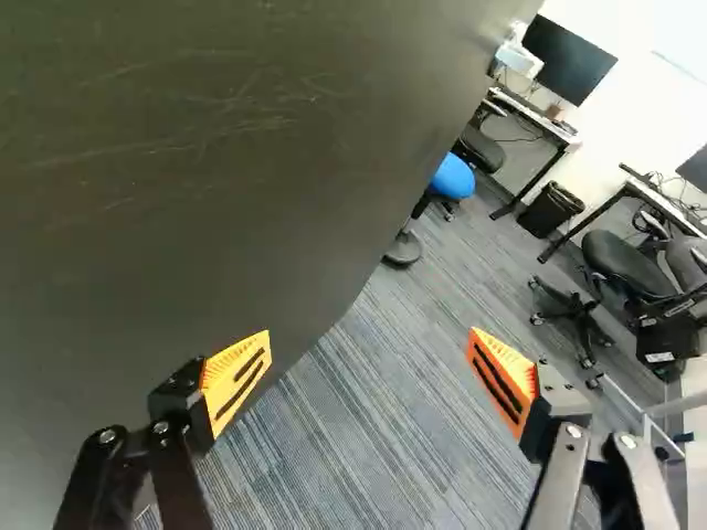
What's the distance from my viewpoint to the black bin at <549, 210> in metres?
About 2.34 meters.
the depth at the spot at <661, 335> in metres?
About 1.90 meters.
What's farther from the viewpoint: the spot at <657, 407> or the spot at <466, 407>?
The spot at <657, 407>.
distance camera the spot at <581, 222>
Measure in metres.
About 2.18 meters.
How much distance separates the camera from the spot at <402, 510> in metres?
About 0.80 meters.
Length of the straight line joining the spot at <657, 167> and the black bin at <549, 210> in metres?
About 0.75 meters.
Could you check which is nearer to the camera, the spot at <370, 279> or the spot at <657, 167>?
The spot at <370, 279>.
